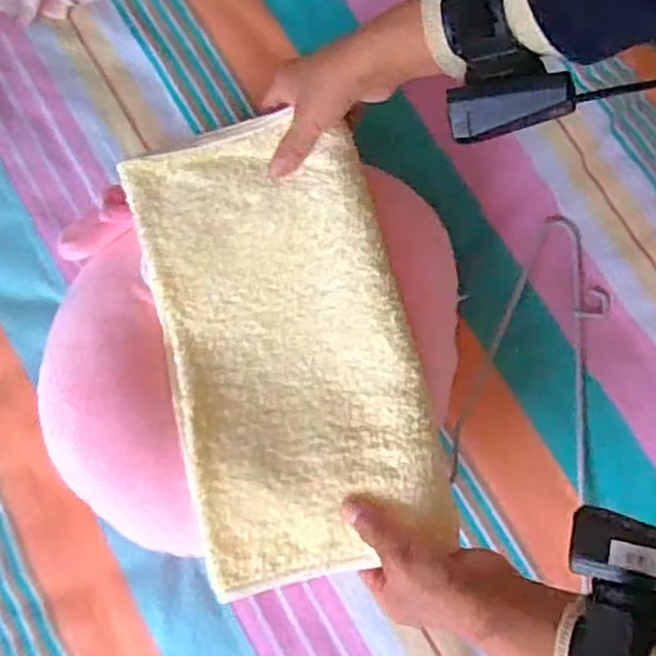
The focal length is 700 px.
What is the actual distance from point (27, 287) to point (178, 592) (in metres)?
0.27

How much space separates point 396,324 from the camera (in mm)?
484

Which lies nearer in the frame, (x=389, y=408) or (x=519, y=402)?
(x=389, y=408)

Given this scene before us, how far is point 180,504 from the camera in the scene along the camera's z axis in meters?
0.50

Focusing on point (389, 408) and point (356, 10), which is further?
point (356, 10)

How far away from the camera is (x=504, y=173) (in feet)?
1.90

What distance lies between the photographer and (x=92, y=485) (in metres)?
0.50

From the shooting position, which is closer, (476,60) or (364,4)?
(476,60)

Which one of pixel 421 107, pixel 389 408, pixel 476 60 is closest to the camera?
pixel 476 60

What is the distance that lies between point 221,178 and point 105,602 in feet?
1.10

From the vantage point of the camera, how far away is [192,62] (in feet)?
1.91

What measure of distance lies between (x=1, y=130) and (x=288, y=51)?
256 mm

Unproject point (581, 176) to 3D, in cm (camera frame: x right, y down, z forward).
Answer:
(21.7, -13.1, 59.1)

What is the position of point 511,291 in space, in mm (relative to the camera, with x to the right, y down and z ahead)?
(151, -32, 580)

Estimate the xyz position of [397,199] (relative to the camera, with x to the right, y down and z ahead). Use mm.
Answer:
(54, -101, 538)

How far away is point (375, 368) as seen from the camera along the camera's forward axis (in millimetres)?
488

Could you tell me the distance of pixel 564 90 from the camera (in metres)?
0.38

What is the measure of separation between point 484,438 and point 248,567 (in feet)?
0.68

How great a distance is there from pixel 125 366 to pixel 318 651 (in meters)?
0.26

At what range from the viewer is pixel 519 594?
40.4cm

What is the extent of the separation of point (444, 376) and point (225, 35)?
0.34 meters

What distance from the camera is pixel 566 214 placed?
591 mm

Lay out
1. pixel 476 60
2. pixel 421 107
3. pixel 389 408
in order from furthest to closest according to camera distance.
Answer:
pixel 421 107
pixel 389 408
pixel 476 60
